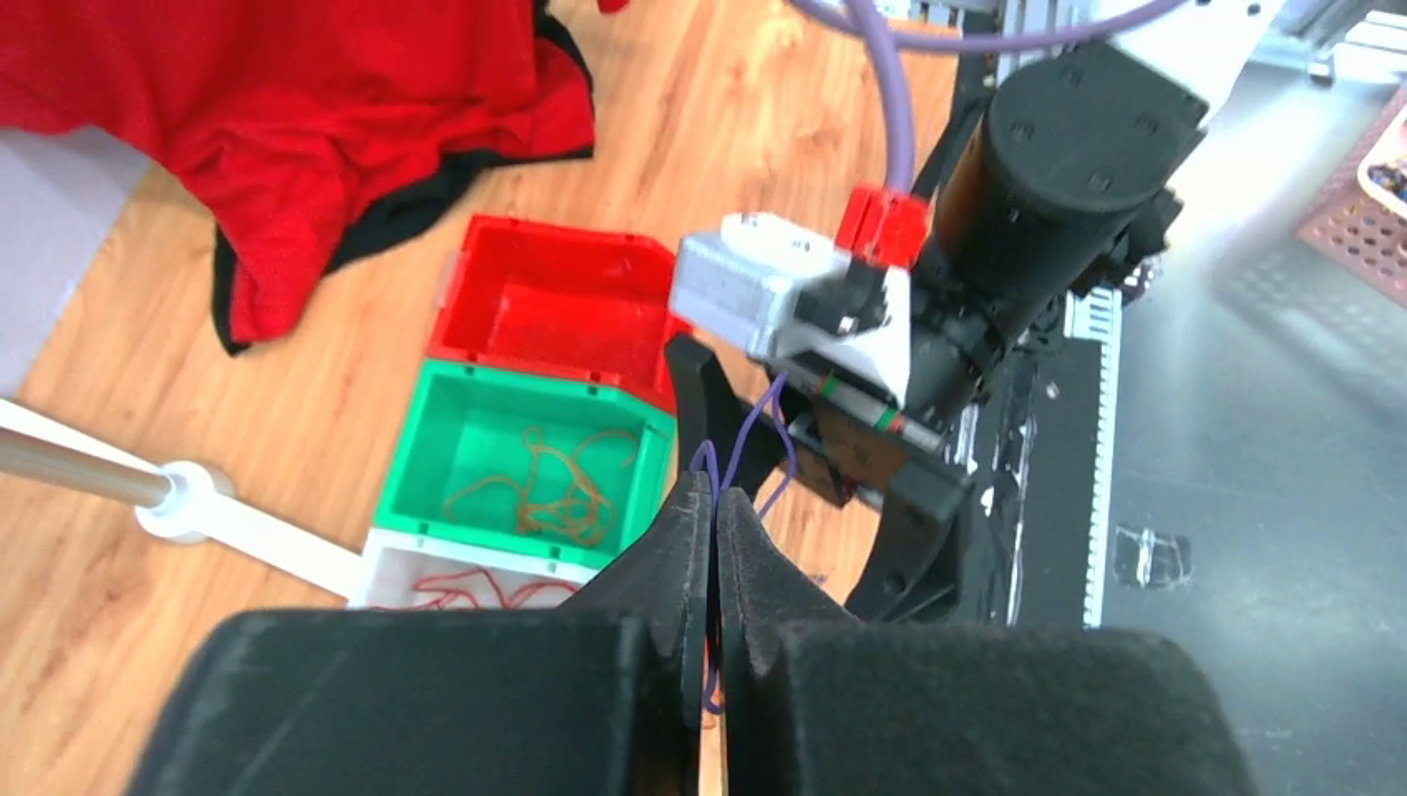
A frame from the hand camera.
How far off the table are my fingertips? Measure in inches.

15.7 inches

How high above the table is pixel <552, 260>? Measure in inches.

1.6 inches

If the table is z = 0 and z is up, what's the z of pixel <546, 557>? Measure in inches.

3.1 inches

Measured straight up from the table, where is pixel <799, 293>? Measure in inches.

14.7 inches

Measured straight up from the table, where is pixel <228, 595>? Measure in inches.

0.0 inches

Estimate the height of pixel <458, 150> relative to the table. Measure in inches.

1.1 inches

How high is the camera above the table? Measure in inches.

21.5 inches

